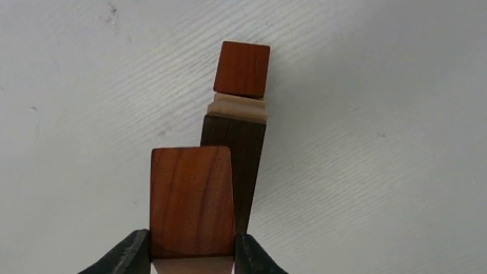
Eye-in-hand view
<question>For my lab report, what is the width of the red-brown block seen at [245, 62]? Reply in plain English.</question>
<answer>Close to 2.9cm.</answer>
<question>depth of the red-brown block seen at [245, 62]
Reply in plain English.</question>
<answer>Maybe 24.4cm.</answer>
